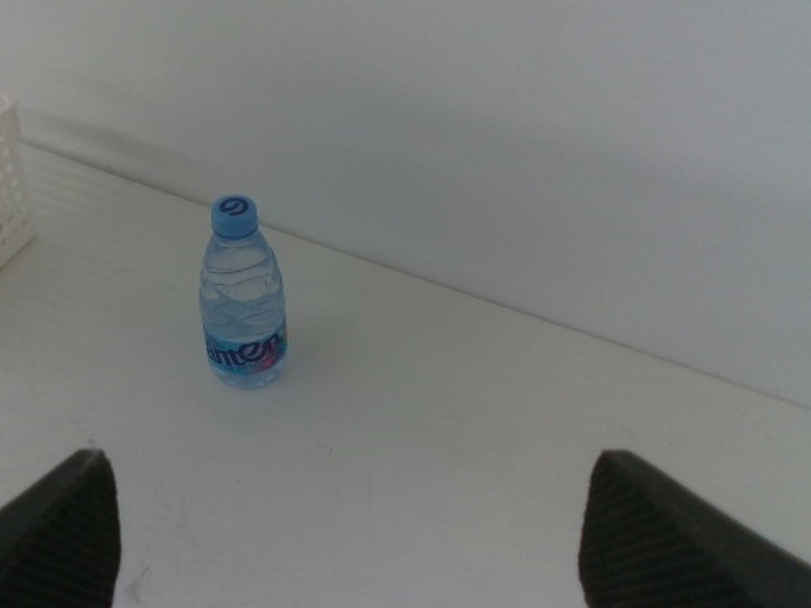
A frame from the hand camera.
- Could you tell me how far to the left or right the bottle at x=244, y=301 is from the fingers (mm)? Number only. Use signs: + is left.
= 54
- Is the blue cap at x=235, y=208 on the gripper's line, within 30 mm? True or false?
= false
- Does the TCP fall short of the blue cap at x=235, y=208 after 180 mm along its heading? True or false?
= true
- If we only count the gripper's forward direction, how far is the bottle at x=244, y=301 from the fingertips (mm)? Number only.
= 421
